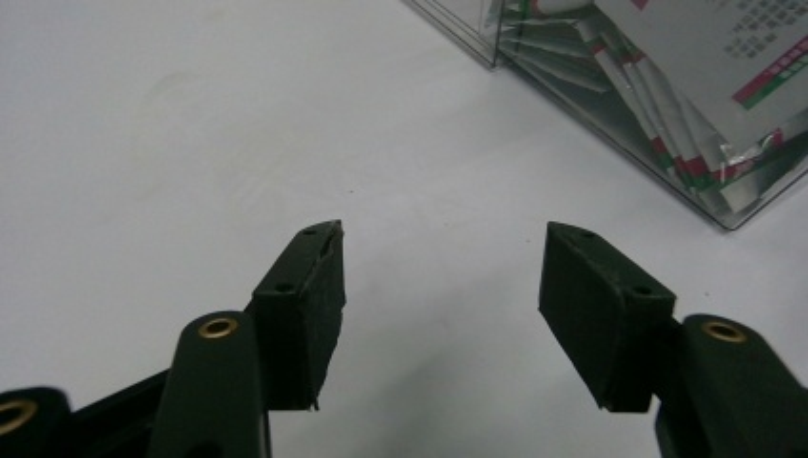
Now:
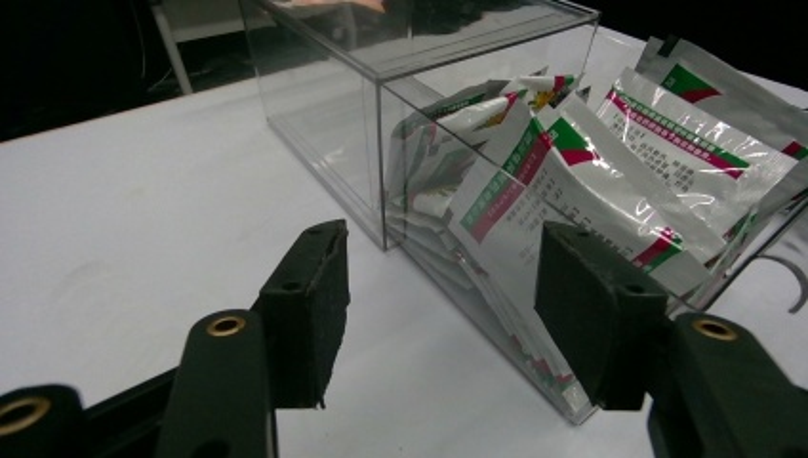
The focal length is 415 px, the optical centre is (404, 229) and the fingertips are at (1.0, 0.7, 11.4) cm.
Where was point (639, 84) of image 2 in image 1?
out of view
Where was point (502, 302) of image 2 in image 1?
[652, 94]
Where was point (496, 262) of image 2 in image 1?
[656, 32]
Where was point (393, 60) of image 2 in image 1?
out of view
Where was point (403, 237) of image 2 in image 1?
[516, 51]
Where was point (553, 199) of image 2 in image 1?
out of view
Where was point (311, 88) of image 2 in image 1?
out of view
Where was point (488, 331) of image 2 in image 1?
[622, 139]
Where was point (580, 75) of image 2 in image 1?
out of view
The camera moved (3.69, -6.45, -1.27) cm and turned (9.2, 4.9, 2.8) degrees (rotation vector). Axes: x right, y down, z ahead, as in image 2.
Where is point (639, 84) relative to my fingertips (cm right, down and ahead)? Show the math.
Match in image 1: out of view, so can't triangulate
Depth ≈ 17.0 cm
Right of the camera = (x − centre x) × depth ÷ focal length = (639 − 404) × 17.0 ÷ 415 = 9.6 cm
Down from the camera = (y − centre y) × depth ÷ focal length = (84 − 229) × 17.0 ÷ 415 = -5.9 cm
From the fingertips = (right, down, depth) − fingertips = (9.6, -5.9, 17.0) − (1.0, 0.7, 11.4) = (8.6, -6.6, 5.6) cm
Between the fingers? no
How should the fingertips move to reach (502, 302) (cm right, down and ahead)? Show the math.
Match in image 1: (652, 94)
Lens distortion: small
Without the rotation = (652, 94) rotated by (-9.2, -4.9, -2.8) degrees = (593, 159)
Shift in y = 159 − 302 = -143 px
Pixels from centre = 159 − 229 = -70 px
Depth = (focal length × move down − pixels from centre × move ahead) ÷ shift = (415 × (-6.45) − (-70) × (-1.27)) ÷ (-143) = (-2676.75 − 88.9) ÷ (-143) = -2765.65 ÷ (-143) = 19.3 cm
Right of the camera = (x − centre x) × depth ÷ focal length = (502 − 404) × 19.3 ÷ 415 = 4.6 cm
Down from the camera = (y − centre y) × depth ÷ focal length = (302 − 229) × 19.3 ÷ 415 = 3.4 cm
From the fingertips = (right, down, depth) − fingertips = (4.6, 3.4, 19.3) − (1.0, 0.7, 11.4) = (3.6, 2.7, 7.9) cm
Between the fingers? no
